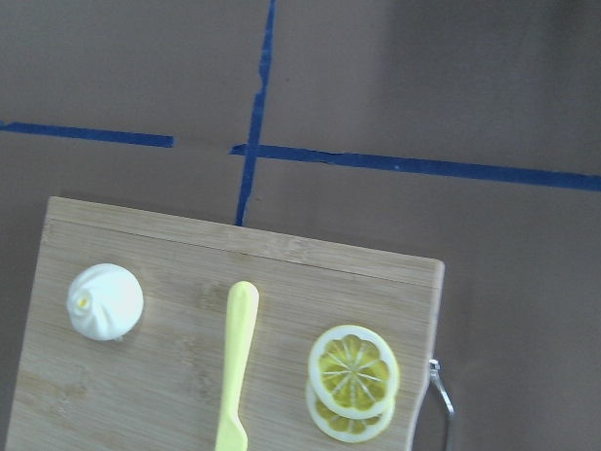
point (407, 279) or point (173, 164) nearer camera:
Point (407, 279).
depth at point (48, 413):
36.8 cm.
point (54, 216) z-depth:
38.6 cm.
depth to point (248, 213):
35.1 cm.
point (335, 434) depth value:
29.8 cm.
line length point (173, 164) to point (407, 279):
21.2 cm.
point (213, 391) z distance from camera:
32.8 cm.
